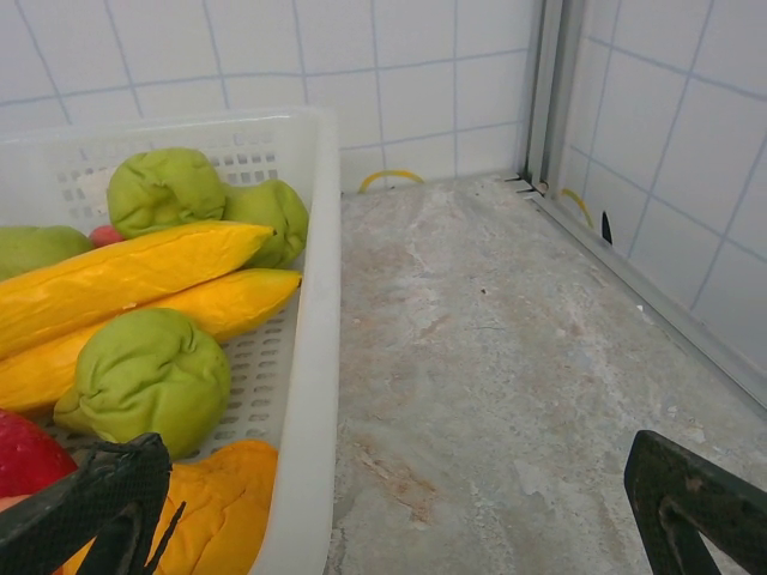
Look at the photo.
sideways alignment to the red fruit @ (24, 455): 151 millimetres to the left
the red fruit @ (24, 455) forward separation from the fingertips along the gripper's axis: 68 millimetres
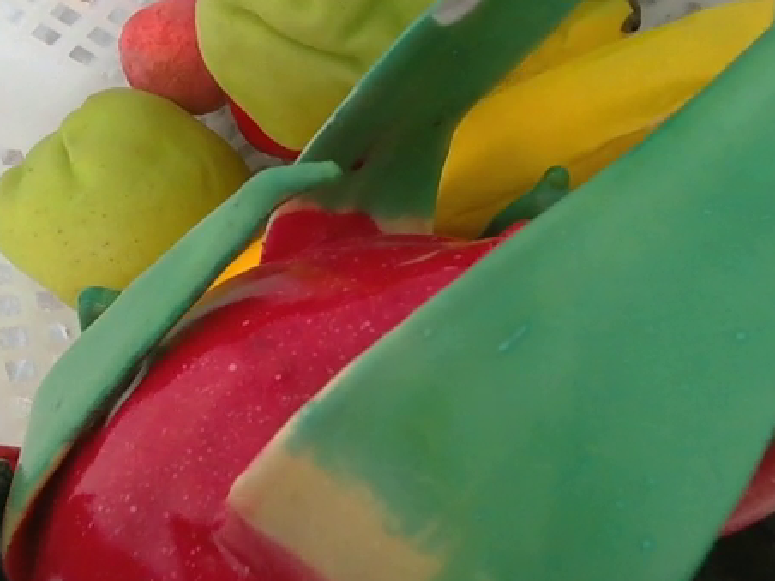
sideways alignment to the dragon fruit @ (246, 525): 9 millimetres to the left
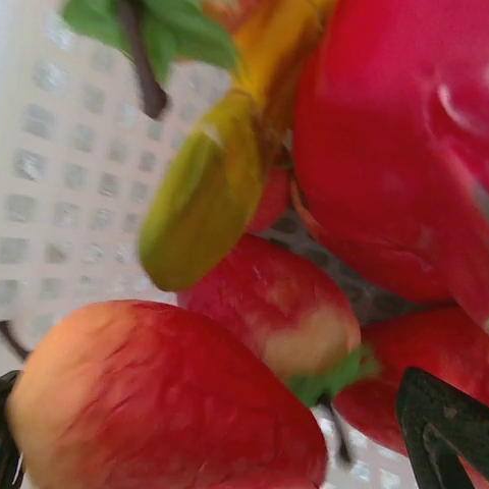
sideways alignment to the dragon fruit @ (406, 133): 24 millimetres to the right
